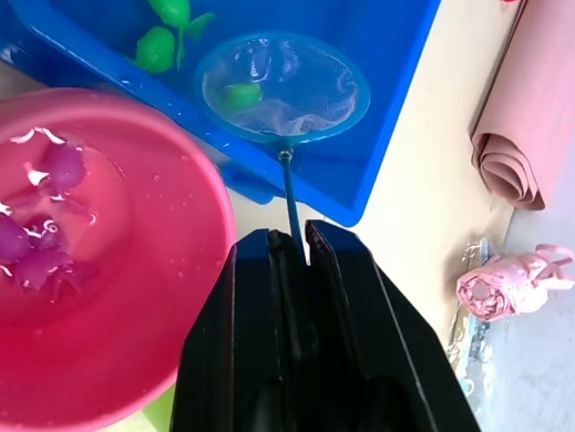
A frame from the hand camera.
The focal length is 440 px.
Given the surface at (x=52, y=116) and the surface at (x=260, y=93), return the one farther from the camera.
a. the surface at (x=52, y=116)
b. the surface at (x=260, y=93)
b.
What depth does the camera see the surface at (x=70, y=366) at?
a. 17 centimeters
b. 29 centimeters
a.
How far away from the viewer does the surface at (x=543, y=106) sit?
a. 11 centimeters
b. 24 centimeters
c. 111 centimeters
d. 52 centimeters
d.
From the camera, how far is the surface at (x=180, y=273)?
a. 19 centimeters
b. 33 centimeters
a.
So how far away from us is the surface at (x=452, y=302) in this picture?
a. 97 centimeters
b. 56 centimeters
b.
What distance separates the surface at (x=144, y=339) from the camera?
a. 40 centimeters
b. 19 centimeters
c. 87 centimeters
b.
